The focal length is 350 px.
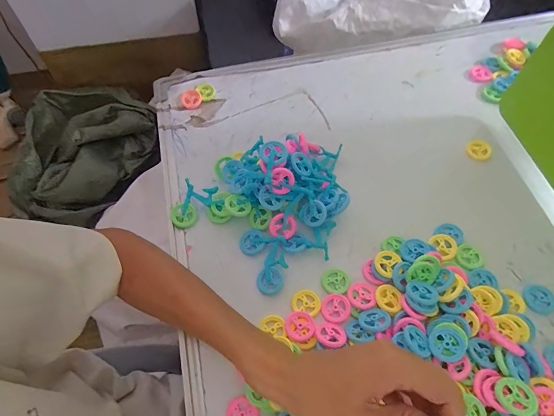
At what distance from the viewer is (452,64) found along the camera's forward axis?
56.2cm

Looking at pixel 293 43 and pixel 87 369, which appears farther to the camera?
pixel 293 43

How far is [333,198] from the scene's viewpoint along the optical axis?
395mm

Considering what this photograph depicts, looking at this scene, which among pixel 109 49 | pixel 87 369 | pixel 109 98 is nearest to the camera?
pixel 87 369

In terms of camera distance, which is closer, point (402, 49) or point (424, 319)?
point (424, 319)

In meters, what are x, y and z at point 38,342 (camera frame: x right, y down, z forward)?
(-0.197, 0.111, 0.270)

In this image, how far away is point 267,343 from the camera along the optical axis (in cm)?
27.1

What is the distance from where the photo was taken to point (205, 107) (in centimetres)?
51.4

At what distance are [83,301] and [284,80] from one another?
41.7 cm

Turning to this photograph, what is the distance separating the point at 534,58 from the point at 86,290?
0.530 m

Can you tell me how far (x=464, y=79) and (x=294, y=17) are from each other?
32.0cm

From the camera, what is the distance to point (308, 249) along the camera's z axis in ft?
1.249

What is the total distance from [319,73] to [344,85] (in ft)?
0.155

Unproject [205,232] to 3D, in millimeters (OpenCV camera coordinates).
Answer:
(-85, 30, 405)

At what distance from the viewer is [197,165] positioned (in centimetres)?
45.2

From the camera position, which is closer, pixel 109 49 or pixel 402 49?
pixel 402 49

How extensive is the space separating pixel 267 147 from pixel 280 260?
0.122 metres

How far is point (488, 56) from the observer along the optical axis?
55.9cm

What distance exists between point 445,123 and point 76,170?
0.827 metres

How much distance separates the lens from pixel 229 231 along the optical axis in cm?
40.7

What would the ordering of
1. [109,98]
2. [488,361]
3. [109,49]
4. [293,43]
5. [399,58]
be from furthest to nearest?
1. [109,49]
2. [109,98]
3. [293,43]
4. [399,58]
5. [488,361]

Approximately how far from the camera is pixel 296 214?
0.386 m

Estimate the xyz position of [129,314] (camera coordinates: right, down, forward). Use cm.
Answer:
(-30.8, 22.3, 69.5)
